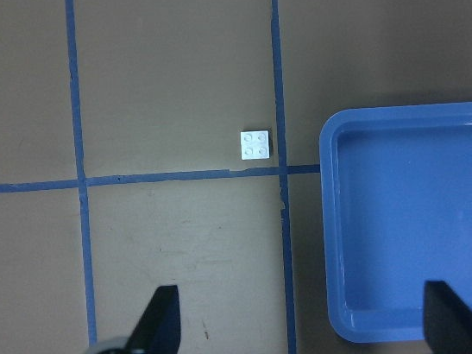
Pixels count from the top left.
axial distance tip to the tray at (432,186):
31.8 cm
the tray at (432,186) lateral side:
right
